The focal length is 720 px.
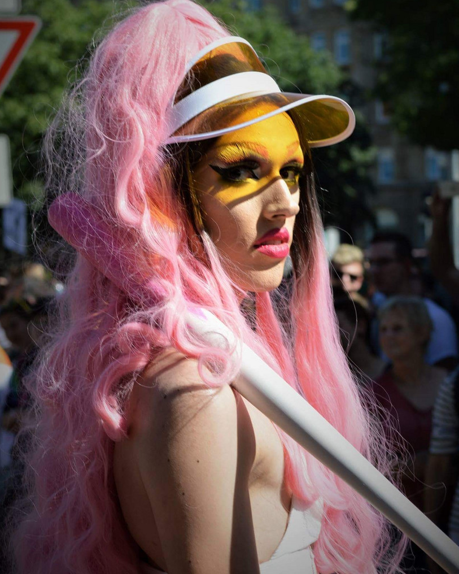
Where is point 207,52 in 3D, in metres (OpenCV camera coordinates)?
(-0.04, -0.46, 1.40)

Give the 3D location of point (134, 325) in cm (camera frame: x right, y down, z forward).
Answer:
(-17, 7, 126)

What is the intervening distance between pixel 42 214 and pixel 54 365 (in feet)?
1.89

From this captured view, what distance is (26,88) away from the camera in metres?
21.0

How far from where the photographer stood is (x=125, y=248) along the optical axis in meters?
1.33

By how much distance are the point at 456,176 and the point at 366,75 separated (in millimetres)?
22943

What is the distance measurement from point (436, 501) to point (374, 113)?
3860 centimetres

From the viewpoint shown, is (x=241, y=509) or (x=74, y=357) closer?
(x=241, y=509)

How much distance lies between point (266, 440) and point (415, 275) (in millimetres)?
4238

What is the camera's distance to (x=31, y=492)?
1569 mm

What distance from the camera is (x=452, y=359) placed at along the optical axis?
4.15 m

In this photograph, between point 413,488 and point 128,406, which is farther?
point 413,488

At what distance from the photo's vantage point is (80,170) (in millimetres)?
1507

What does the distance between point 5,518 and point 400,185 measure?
3903cm

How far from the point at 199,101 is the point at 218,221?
0.74 feet

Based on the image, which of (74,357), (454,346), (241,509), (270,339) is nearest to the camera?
(241,509)

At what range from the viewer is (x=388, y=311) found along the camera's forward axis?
3.96 meters

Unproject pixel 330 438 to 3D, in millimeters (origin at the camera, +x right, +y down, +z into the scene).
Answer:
(168, 251, 1187)

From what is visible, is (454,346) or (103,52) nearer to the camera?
(103,52)

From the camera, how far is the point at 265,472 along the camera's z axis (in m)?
1.30

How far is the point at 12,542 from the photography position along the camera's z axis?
155 centimetres

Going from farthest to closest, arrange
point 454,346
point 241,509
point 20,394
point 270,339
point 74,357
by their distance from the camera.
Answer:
point 454,346, point 20,394, point 270,339, point 74,357, point 241,509

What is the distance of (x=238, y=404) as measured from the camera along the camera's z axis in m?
1.23
